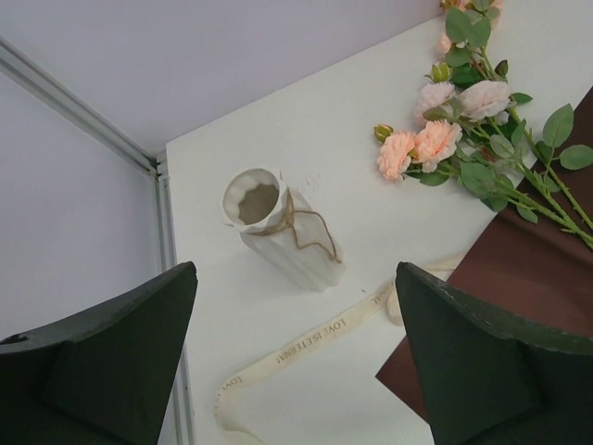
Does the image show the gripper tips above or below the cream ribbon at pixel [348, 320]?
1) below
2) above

2

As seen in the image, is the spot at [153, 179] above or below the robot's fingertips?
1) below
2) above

2

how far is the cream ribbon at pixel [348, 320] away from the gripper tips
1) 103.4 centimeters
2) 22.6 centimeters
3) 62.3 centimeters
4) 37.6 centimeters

4

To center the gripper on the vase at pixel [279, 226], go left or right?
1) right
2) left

2

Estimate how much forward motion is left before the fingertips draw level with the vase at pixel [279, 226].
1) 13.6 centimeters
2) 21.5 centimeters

1

